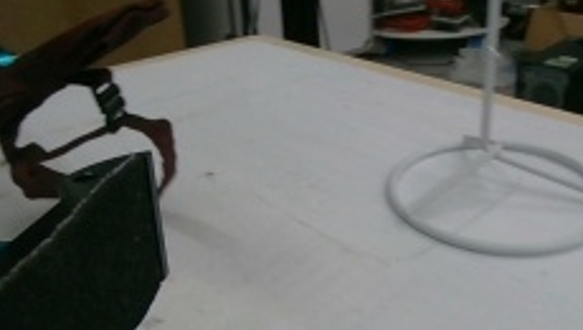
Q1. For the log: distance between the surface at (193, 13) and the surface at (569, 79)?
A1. 1.68 metres

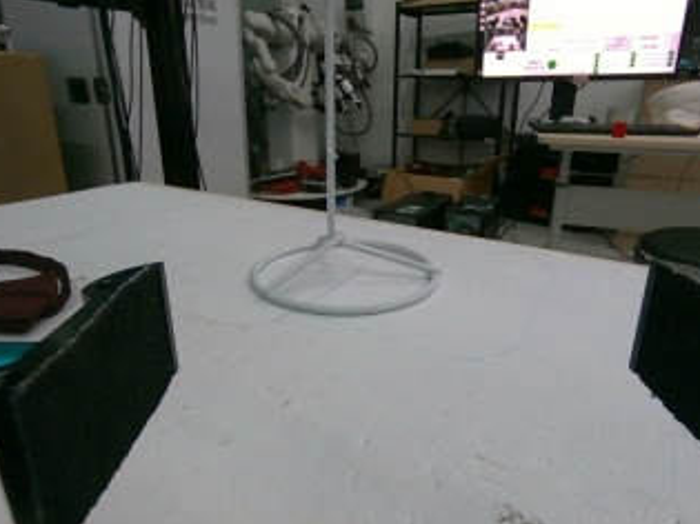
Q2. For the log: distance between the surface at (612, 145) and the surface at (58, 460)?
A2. 1.44 metres

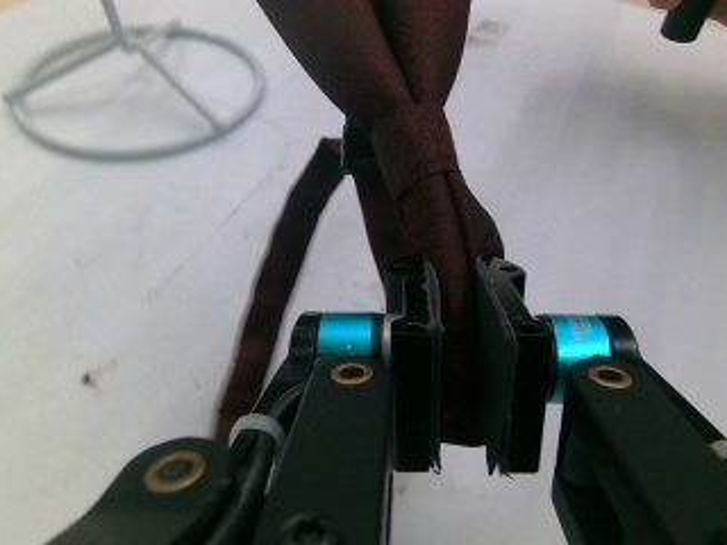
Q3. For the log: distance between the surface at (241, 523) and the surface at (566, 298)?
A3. 0.20 metres

